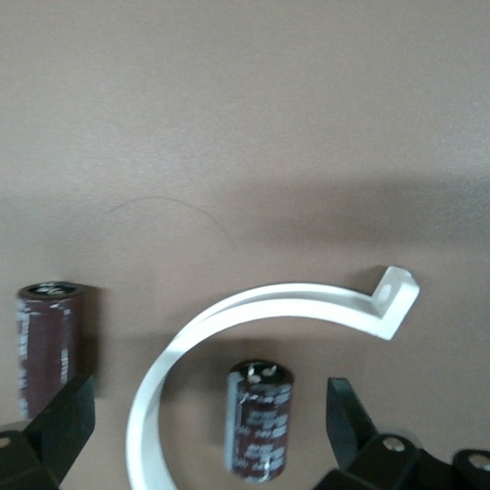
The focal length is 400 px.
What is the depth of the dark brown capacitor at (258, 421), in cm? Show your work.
True size ≈ 2.7 cm
Opposite edges: (227, 420), (288, 422)
Size in the image = sqrt((288 - 227)^2 + (422 - 420)^2) = 61 px
Depth = focal length * true size / size in the image = 400 * 2.7 / 61 = 17.7 cm
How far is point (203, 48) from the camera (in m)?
0.178
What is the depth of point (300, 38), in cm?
17.2
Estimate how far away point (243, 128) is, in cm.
18.1
